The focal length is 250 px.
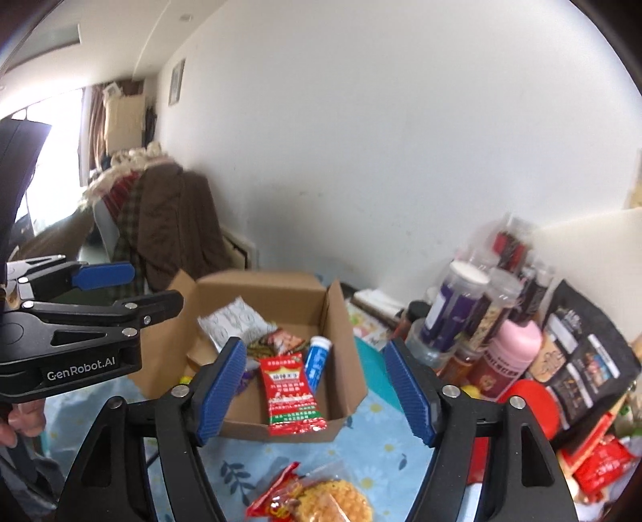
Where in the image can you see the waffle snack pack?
(321,500)

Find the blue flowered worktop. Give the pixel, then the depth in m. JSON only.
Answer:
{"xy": [373, 442], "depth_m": 0.279}

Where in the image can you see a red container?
(534, 406)

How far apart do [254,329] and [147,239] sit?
0.573 metres

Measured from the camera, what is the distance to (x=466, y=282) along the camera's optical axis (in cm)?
25.4

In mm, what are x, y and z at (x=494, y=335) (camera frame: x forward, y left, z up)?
(287, -263, -91)

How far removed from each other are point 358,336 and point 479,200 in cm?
35.9

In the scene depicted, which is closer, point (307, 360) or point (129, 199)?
point (307, 360)

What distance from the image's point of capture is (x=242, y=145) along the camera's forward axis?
0.853 m

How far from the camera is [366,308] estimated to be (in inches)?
21.51

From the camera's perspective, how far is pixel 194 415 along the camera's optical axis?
0.063 meters

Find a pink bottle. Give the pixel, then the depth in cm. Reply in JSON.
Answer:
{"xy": [514, 349], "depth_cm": 27.0}

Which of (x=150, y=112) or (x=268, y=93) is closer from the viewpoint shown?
(x=268, y=93)

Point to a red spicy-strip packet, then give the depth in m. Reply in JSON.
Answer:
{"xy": [291, 396], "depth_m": 0.257}

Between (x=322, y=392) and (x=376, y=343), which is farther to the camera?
(x=376, y=343)

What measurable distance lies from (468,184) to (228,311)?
0.480m

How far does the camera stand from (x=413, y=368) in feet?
0.288

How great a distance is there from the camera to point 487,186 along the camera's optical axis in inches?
14.01

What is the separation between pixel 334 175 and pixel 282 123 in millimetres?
279

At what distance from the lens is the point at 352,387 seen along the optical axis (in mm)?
253

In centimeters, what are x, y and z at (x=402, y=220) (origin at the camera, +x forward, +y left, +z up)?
(50.9, -18.9, 11.8)

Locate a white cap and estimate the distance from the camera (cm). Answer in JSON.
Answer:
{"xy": [321, 343], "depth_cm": 34.1}

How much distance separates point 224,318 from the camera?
1.124 feet
